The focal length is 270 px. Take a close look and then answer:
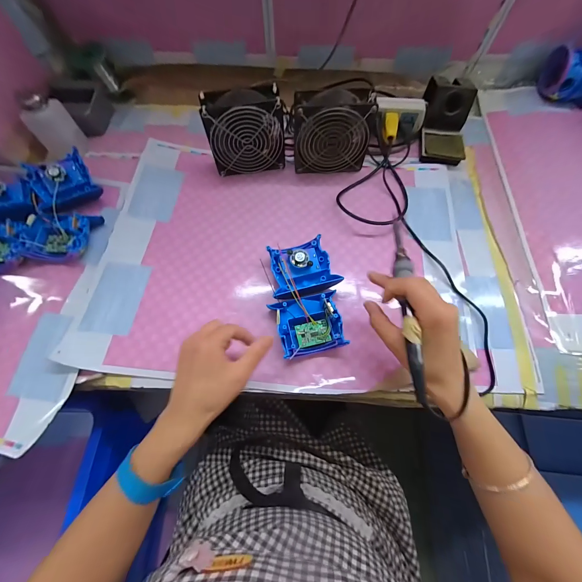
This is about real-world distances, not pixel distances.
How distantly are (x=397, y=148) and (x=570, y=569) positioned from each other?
0.563m

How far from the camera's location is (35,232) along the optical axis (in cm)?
40.1

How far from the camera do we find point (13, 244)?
37.7 cm

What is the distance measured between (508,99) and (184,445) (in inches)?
31.27

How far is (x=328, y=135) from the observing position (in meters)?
0.417

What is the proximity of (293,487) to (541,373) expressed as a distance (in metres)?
0.358

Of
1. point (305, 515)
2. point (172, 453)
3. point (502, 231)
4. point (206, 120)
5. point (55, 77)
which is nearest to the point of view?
point (172, 453)

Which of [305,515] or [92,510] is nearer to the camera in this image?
[92,510]

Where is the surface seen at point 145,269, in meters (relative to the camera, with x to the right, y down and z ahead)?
(-0.220, -0.033, 0.406)

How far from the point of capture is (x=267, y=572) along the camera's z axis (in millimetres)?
197

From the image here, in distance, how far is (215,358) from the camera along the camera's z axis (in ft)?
0.894

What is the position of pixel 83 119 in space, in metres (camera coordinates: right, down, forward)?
(-0.379, -0.314, 0.491)

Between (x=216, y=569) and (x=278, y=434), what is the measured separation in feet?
0.816

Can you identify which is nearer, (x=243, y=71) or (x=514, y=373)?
(x=514, y=373)

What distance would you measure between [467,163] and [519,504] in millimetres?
508

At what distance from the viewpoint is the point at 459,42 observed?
512mm

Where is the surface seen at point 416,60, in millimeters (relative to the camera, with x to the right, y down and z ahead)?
(252, -462, 537)

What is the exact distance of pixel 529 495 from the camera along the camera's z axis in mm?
243

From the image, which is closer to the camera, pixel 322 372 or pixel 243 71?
pixel 322 372

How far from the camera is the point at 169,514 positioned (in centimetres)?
44.9

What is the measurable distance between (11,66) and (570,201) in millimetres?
953

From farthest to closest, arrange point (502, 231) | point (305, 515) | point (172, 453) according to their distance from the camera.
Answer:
point (502, 231) > point (305, 515) > point (172, 453)

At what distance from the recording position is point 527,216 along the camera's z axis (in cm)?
44.3
